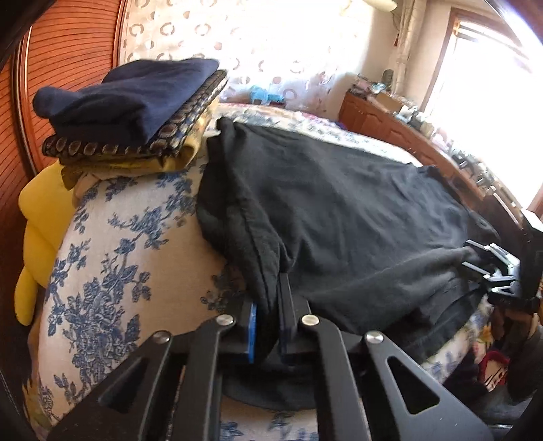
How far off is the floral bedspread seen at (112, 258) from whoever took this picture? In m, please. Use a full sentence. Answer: The camera sees the floral bedspread seen at (112, 258) at a depth of 0.117 m.
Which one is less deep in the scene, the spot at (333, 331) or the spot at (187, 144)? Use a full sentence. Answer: Looking at the spot at (333, 331) and the spot at (187, 144), the camera sits closer to the spot at (333, 331).
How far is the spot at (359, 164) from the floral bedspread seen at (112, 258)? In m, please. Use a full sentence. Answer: A straight line from the spot at (359, 164) to the floral bedspread seen at (112, 258) would be 0.318 m long.
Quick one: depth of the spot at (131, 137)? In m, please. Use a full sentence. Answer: Relative to the camera, the spot at (131, 137) sits at a depth of 0.124 m.
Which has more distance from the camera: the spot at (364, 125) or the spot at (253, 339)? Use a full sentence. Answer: From the camera's viewpoint, the farther of the spot at (253, 339) and the spot at (364, 125) is the spot at (364, 125).
